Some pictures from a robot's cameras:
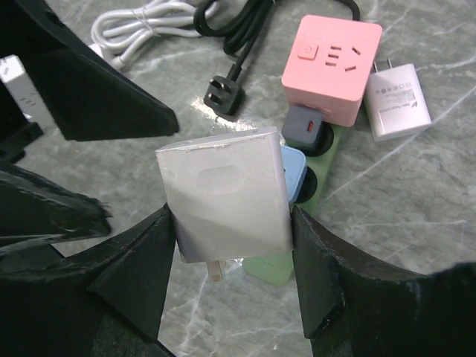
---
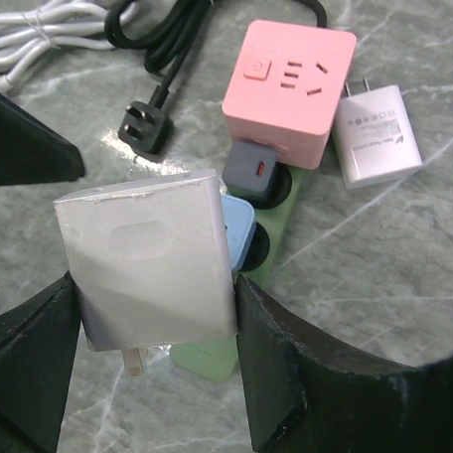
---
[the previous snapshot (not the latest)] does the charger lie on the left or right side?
right
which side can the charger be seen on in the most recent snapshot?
right
